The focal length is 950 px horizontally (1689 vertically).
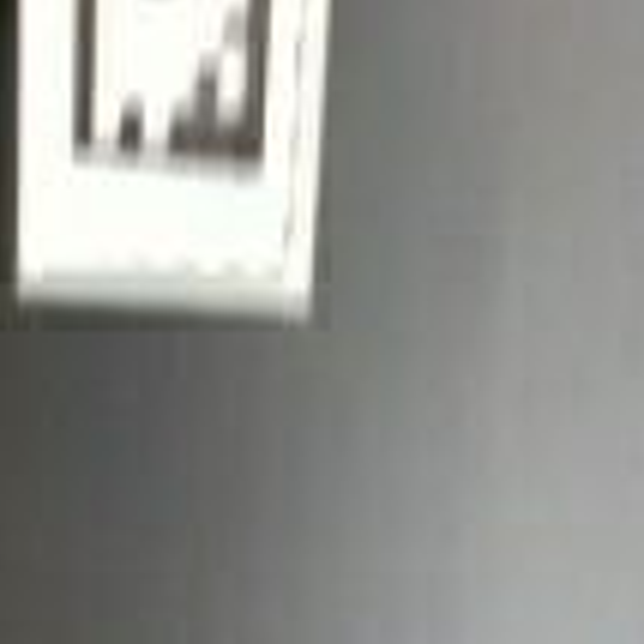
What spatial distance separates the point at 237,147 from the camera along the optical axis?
0.097 meters

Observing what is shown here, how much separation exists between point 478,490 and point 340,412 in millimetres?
22

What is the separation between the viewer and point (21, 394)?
5.10 inches

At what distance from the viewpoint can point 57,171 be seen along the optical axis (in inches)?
3.73

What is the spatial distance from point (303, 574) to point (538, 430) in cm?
3.6

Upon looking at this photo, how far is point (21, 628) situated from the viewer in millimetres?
137

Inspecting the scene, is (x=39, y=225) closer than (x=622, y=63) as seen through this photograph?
Yes

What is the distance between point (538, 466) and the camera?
0.145m

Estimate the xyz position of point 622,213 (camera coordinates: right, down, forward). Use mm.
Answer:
(42, -9, 140)

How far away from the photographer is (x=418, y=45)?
0.427 feet

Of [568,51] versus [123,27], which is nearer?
[123,27]

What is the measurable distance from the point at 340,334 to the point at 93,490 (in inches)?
1.48

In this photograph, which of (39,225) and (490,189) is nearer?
(39,225)

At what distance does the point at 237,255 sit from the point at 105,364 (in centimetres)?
3.9

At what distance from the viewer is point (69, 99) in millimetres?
94

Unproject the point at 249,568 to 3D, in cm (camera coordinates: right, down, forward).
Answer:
(-1.1, 2.0, 14.1)

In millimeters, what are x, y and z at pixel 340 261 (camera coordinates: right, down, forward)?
(2, -5, 134)

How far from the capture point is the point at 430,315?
13.8 cm

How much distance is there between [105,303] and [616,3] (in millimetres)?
73

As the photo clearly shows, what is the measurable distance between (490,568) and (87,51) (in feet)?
0.266

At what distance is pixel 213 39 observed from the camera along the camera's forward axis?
3.72 inches
